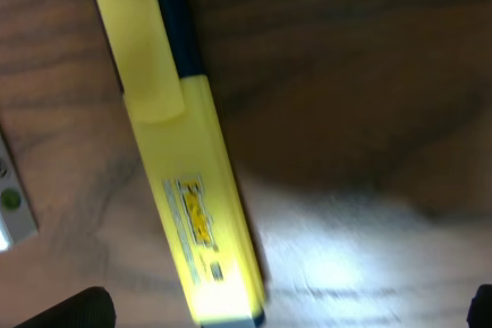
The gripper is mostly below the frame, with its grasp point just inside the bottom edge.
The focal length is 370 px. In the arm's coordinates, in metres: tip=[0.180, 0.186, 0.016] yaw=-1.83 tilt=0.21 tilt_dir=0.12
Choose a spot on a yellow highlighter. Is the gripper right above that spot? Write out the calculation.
Yellow highlighter: at (141, 2)
Spot straight below the gripper: (295, 260)
Offset right in the image ≈ -0.041 m
Offset up in the image ≈ 0.079 m
Image right, in the arm's axes = (cos(yaw), sin(yaw)) = (cos(-1.83), sin(-1.83)) = (-0.256, -0.967)
Image up, in the arm's axes = (-sin(yaw), cos(yaw)) = (0.967, -0.256)
Move = offset right · image right + offset up · image up = -0.041 · (-0.256, -0.967) + 0.079 · (0.967, -0.256) = (0.087, 0.019) m
Goal = tip + move = (0.180, 0.186) + (0.087, 0.019) = (0.267, 0.205) m
Distance to move = √(0.087² + 0.019²) = 0.089 m
Lined up (within 0.02 m)? 0.089 ≥ 0.02, so no
